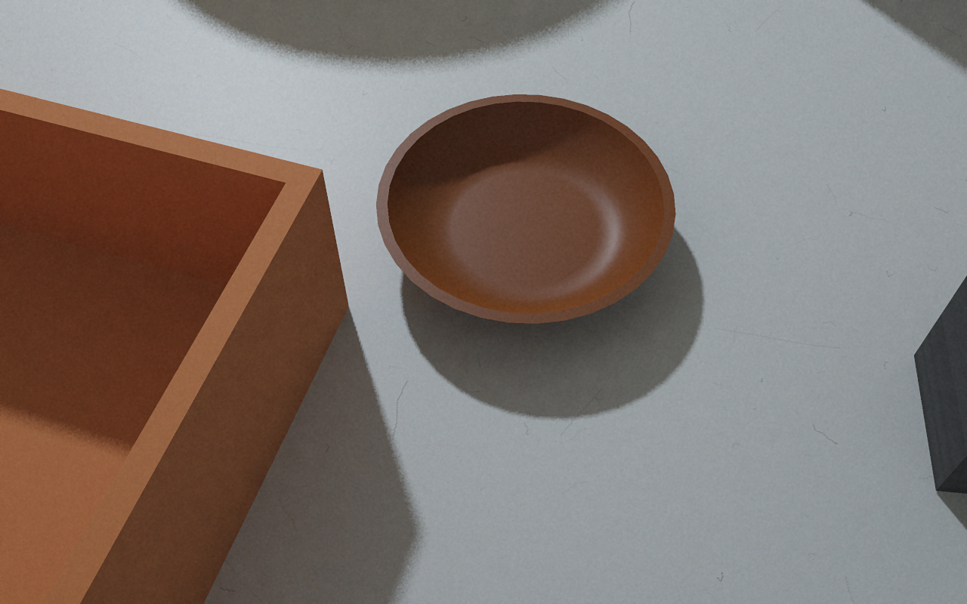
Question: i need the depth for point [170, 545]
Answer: 199 mm

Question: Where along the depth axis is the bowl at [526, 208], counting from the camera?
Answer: 283 mm

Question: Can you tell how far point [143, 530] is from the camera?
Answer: 185 mm

